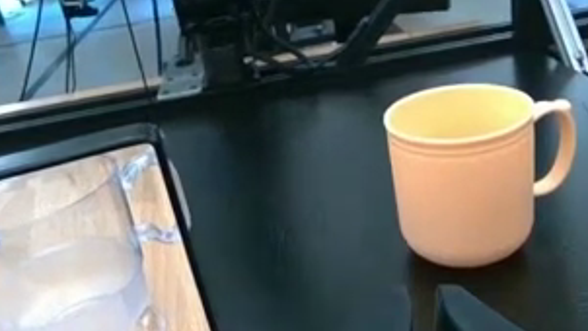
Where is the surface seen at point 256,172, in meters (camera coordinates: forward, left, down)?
(0.563, 0.032, 0.007)

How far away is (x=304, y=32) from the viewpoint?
3.425 ft

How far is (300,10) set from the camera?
3.369 feet

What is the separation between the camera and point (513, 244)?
36.1cm

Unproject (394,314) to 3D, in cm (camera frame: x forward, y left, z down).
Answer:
(9.1, -1.5, 2.2)

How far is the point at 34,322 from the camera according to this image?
10.90 inches

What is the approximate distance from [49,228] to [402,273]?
8.36 inches

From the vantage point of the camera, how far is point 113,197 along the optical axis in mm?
278

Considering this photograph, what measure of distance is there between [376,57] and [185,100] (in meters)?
0.23

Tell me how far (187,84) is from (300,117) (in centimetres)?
17.3

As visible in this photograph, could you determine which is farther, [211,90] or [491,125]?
[211,90]

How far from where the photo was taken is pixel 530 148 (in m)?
0.35

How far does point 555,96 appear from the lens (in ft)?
1.96

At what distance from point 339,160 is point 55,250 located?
1.063 feet

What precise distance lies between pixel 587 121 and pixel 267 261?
311mm

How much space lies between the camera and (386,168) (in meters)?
0.52

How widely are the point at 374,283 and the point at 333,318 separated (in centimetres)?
3.9

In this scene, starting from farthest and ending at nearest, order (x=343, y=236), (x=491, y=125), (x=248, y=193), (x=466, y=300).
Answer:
(x=248, y=193)
(x=343, y=236)
(x=491, y=125)
(x=466, y=300)

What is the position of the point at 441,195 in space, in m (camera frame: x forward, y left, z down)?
(0.343, -0.082, 0.017)

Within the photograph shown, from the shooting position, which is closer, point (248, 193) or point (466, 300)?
point (466, 300)

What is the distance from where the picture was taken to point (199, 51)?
2.446 ft

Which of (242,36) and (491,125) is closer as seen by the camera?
(491,125)

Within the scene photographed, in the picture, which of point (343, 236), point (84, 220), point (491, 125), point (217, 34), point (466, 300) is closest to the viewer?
point (466, 300)
